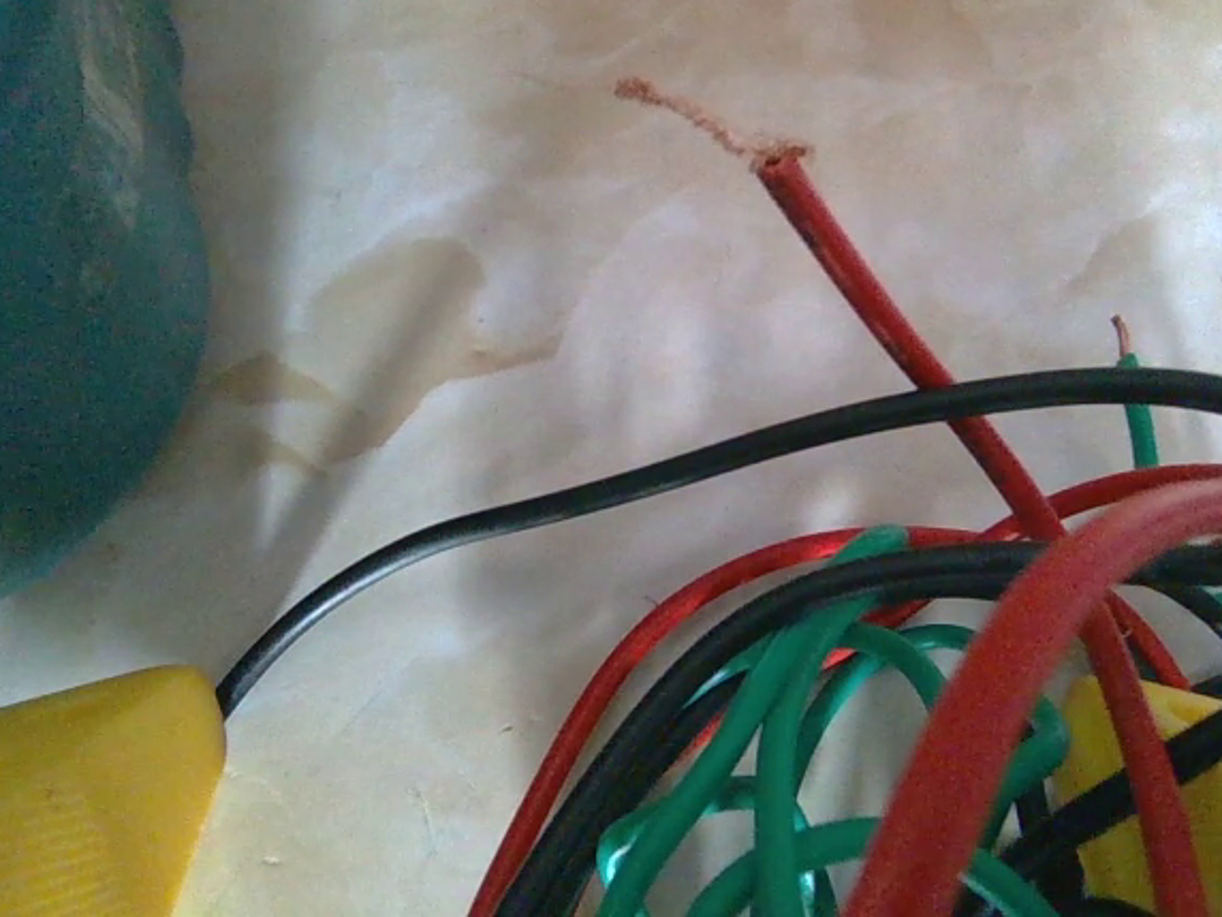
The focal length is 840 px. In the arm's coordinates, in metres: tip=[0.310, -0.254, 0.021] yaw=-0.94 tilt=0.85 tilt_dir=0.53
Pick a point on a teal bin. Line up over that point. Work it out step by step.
Teal bin: pixel (80, 238)
Where the gripper would land: (628, 720)
Gap right in the picture ≈ -0.052 m
Gap up in the picture ≈ 0.038 m
Picture right, in the arm's axes = (cos(yaw), sin(yaw)) = (cos(-0.94), sin(-0.94)) = (0.590, -0.808)
Picture up, in the arm's axes = (-sin(yaw), cos(yaw)) = (0.808, 0.590)
Move = gap right · picture right + gap up · picture up = -0.052 · (0.590, -0.808) + 0.038 · (0.808, 0.590) = (0.000, 0.064) m
New position = tip + move = (0.310, -0.254) + (0.000, 0.064) = (0.310, -0.190) m
Distance to move = √(0.000² + 0.064²) = 0.064 m
Lined up before the move (within 0.02 m)? 0.064 ≥ 0.02, so no
